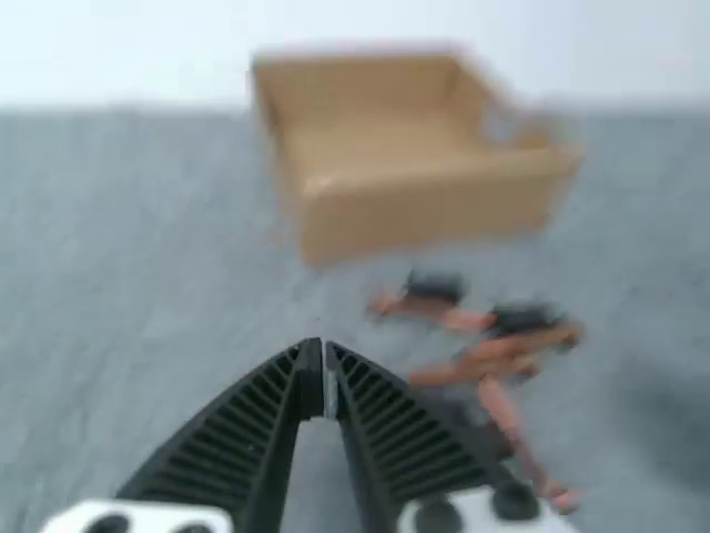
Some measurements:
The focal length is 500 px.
Need depth of pixel (585, 272) from the camera. Answer in metres. Round it. Leave out the unit. 0.30
am i right that pixel (373, 31) is further from camera than pixel (505, 265) yes
How far apart are pixel (505, 265) and pixel (373, 31) in real space, point to point in metres? Round it. Leave out the unit. 0.24
Which is the more faraway one, pixel (397, 484) or pixel (570, 391)? pixel (570, 391)
Estimate, in the real 3D scene, the distance from pixel (397, 484) to pixel (585, 272). Answer in metres. Round it. Leave out the unit. 0.25
What's the distance to pixel (630, 482) from the camera position in metres? Round it. Leave out the unit. 0.23
What's the distance from my viewpoint to pixel (120, 191) in metres? Round it. Leave out the unit. 0.27
distance from pixel (630, 482) to pixel (570, 391) in metres? Round it. Leave out the unit. 0.05
